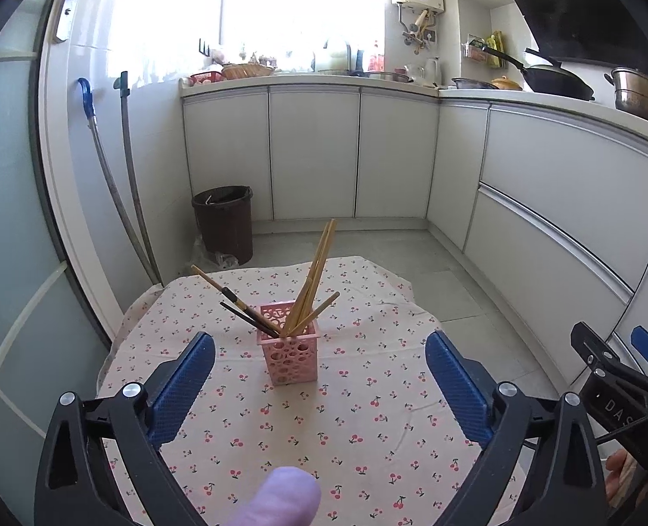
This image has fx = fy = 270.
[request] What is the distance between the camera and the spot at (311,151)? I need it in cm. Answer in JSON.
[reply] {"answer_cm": 111.8}
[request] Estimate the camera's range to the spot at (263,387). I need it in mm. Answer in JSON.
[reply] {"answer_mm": 348}
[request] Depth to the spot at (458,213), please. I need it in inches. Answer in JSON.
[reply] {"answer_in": 41.1}
